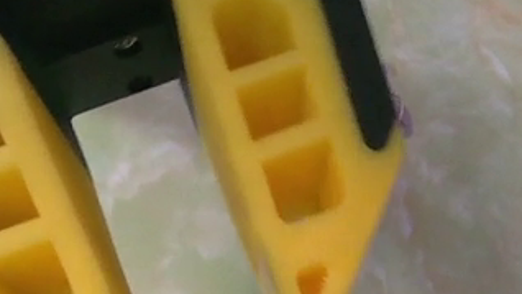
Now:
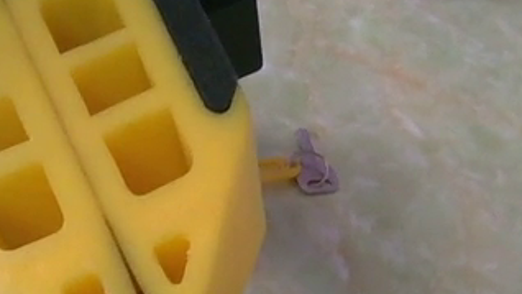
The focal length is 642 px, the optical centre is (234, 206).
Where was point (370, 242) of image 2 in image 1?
[439, 195]
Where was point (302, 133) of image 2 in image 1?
hidden
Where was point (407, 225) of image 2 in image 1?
[481, 180]
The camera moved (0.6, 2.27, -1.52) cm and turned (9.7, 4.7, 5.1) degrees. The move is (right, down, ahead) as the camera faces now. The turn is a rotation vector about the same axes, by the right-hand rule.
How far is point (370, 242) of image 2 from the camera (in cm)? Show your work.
Same point in image 1: (439, 195)
Lens distortion: small
Corrected for the turn = (439, 195) rotated by (-9.7, -4.7, -5.1) degrees = (387, 288)
Parallax in y = 288 - 242 = 46 px
Pixels from centre = 288 - 206 = 82 px
Depth = (focal length × move down - pixels from centre × move ahead) / parallax = (642 × 2.27 - 82 × (-1.52)) / 46 = (1457.34 - (-124.64)) / 46 = 1581.98 / 46 = 34.4 cm
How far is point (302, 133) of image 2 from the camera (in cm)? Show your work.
Same point in image 1: hidden, so can't triangulate
Estimated depth ≈ 39.7 cm
